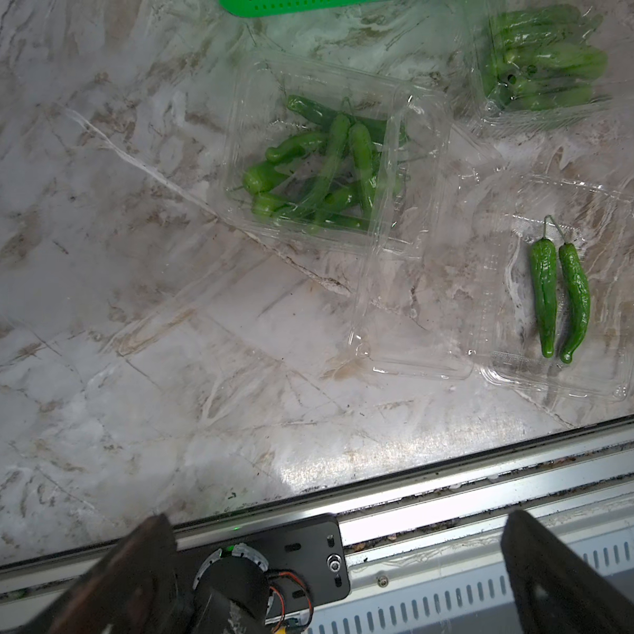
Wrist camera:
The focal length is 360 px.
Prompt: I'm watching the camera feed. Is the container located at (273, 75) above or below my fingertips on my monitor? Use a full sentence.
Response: In the picture, the container located at (273, 75) is above the fingertips.

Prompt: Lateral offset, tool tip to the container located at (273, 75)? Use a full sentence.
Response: The side offset from the fingertips to the container located at (273, 75) works out to 62 millimeters left.

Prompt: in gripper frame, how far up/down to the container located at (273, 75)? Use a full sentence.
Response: In gripper coordinates, the vertical correction needed to align with the container located at (273, 75) is 135 millimeters up.

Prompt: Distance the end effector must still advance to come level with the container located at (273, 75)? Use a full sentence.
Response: Only counting the approach direction, the container located at (273, 75) is forward of the fingertip plane by 335 millimeters.

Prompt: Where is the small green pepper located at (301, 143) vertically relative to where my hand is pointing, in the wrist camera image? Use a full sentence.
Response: In the wrist camera image, the vertical offset of the small green pepper located at (301, 143) from the gripper's pointing line is 82 millimeters up.

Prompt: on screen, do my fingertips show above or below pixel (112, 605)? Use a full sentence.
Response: The fingertips appear above pixel (112, 605) in the image.

